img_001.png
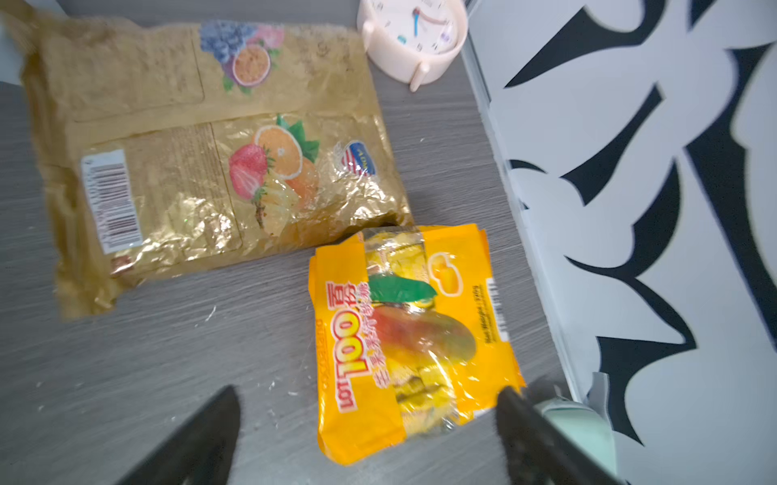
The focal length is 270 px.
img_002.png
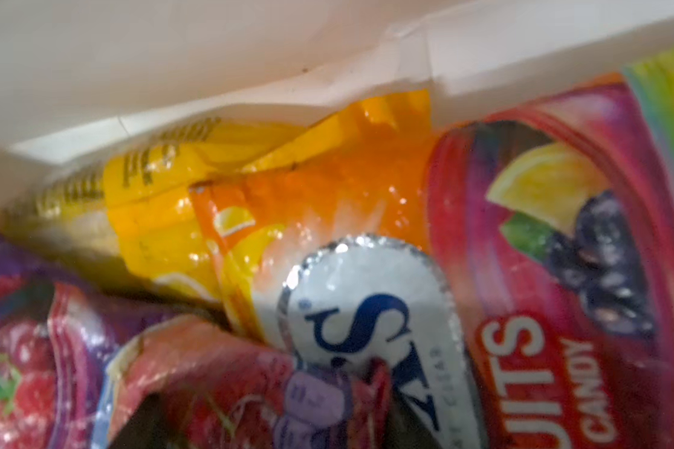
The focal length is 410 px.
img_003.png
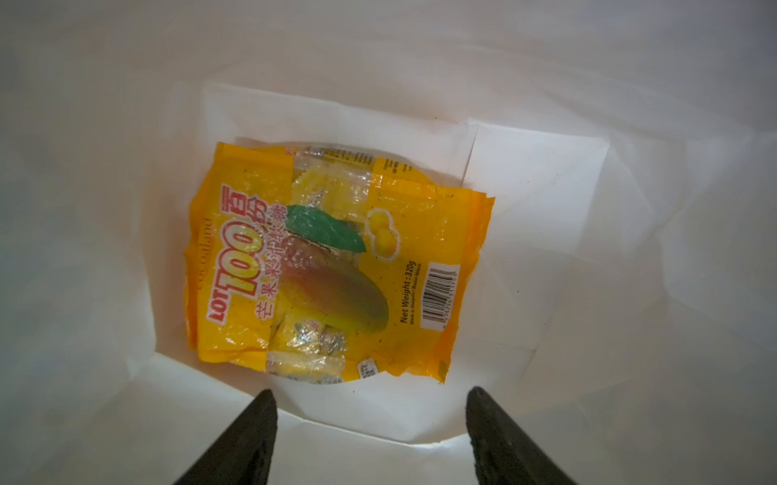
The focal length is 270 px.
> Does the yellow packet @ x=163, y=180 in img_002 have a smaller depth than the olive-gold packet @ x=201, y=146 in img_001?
yes
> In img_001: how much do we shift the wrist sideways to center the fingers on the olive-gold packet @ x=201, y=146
4.4 in to the left
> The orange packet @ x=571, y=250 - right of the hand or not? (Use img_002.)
yes
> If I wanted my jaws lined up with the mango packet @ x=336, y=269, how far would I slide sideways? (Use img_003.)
0.8 in to the left
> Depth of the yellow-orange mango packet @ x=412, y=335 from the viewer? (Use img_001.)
approximately 8.1 in
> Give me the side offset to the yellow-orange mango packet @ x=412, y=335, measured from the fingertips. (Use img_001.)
1.3 in to the right
